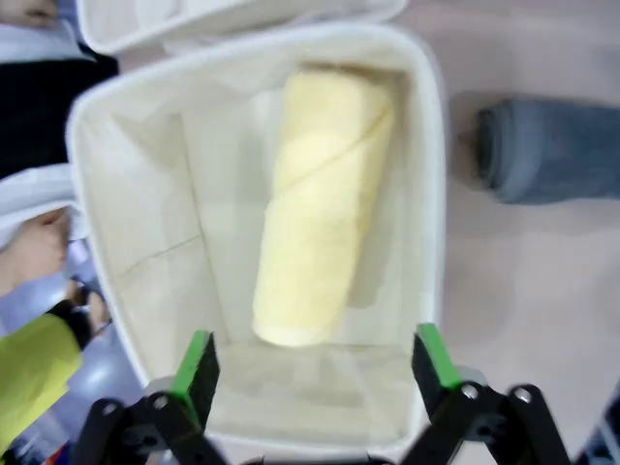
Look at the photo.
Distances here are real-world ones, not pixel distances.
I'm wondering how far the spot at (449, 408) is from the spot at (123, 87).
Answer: 21.5 centimetres
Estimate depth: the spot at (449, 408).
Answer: 8.5 centimetres
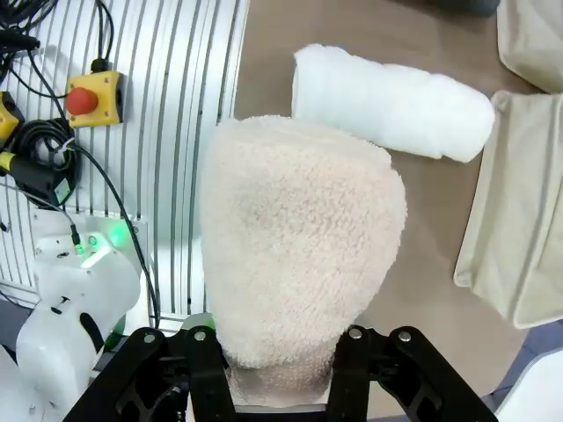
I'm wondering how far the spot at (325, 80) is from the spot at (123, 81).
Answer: 34.9 centimetres
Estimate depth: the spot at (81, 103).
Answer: 33.4 centimetres
